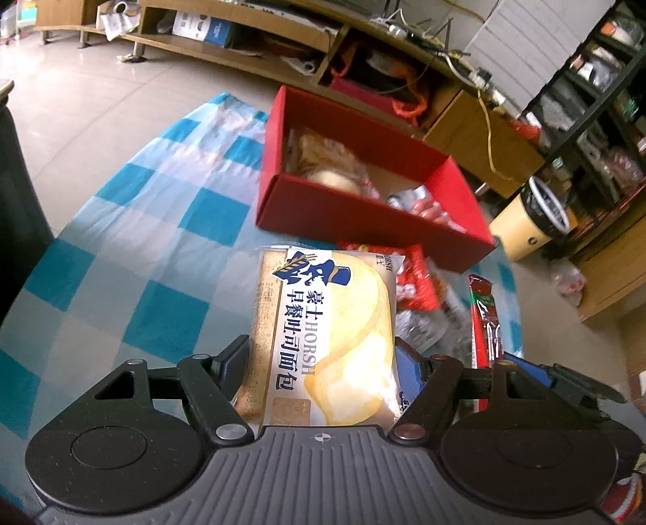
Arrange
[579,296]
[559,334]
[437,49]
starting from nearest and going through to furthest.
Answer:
[437,49] < [559,334] < [579,296]

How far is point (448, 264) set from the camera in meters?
0.363

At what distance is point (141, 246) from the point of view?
0.225 meters

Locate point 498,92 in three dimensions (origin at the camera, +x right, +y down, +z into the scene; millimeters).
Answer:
(669, -684, 848)

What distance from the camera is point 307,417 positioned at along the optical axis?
0.121 metres

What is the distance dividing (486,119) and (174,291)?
1.003 meters

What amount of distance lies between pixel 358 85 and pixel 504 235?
30.48 inches

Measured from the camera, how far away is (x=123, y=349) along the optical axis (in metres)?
0.182

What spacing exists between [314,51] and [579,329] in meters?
1.779

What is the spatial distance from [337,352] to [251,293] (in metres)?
0.136

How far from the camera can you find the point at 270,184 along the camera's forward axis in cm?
23.8

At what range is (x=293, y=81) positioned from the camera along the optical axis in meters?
0.820

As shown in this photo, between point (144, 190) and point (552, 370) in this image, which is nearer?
point (552, 370)

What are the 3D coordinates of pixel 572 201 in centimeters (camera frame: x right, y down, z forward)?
(143.9, -41.3, 125.4)

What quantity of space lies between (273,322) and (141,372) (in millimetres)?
68

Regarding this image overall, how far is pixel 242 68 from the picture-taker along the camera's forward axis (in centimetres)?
77.6

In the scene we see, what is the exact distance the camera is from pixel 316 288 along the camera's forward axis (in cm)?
14.3

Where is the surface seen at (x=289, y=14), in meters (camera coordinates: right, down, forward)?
(-0.096, -0.765, 0.646)

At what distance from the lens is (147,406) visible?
62mm

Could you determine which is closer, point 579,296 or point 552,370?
point 552,370

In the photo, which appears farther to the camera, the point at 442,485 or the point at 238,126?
the point at 238,126

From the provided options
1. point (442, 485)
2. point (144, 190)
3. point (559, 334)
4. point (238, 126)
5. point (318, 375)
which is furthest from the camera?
point (559, 334)

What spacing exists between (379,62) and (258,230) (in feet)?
2.909
